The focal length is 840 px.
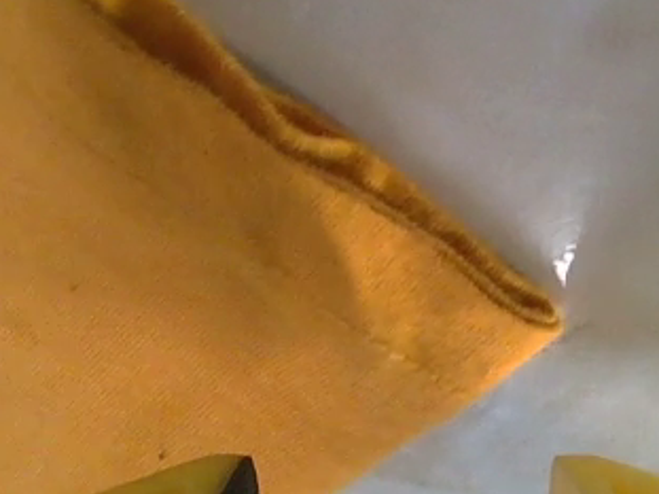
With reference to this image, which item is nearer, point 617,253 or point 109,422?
point 617,253

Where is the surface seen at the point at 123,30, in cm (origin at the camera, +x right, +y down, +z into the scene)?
(-2.2, -2.4, 9.2)

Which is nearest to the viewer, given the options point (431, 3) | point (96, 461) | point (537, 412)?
point (431, 3)

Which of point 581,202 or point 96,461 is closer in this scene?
point 581,202

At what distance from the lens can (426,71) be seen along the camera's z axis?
86mm

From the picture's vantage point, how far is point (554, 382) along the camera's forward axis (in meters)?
0.105

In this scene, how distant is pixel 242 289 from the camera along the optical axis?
108 mm

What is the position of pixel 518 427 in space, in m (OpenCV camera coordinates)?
(0.025, 0.024, 0.111)

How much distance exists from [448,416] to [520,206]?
0.034 metres

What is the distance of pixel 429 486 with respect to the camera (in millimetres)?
122

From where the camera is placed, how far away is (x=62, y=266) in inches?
4.47

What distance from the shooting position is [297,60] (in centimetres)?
9.0

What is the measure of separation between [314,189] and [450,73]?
0.021 meters

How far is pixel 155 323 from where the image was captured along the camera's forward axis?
0.115 metres

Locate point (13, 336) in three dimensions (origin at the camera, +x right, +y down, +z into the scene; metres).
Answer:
(-0.045, 0.012, 0.123)

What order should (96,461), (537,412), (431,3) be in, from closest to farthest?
(431,3) < (537,412) < (96,461)

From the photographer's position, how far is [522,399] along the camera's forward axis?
0.108m

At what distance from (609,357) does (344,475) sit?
4.3 cm

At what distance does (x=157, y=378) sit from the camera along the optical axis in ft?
0.391

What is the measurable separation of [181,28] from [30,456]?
0.080 metres

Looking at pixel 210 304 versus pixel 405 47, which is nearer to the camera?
pixel 405 47
